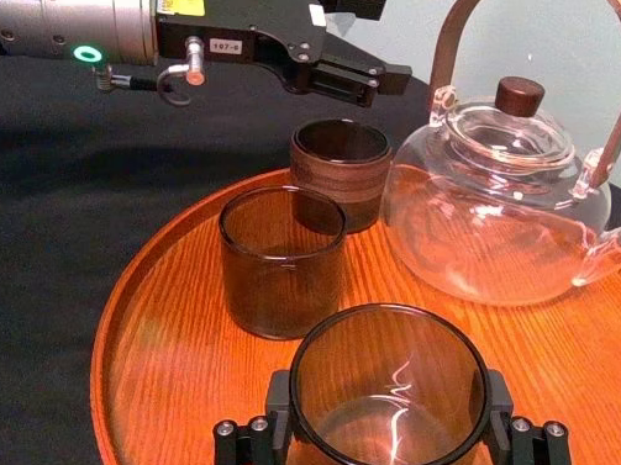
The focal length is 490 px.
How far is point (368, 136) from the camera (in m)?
0.353
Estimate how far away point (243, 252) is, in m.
0.229
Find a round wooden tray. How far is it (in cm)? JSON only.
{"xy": [609, 359], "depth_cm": 27.4}
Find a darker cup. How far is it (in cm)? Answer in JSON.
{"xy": [283, 264], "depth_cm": 22.9}
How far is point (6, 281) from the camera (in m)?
0.284
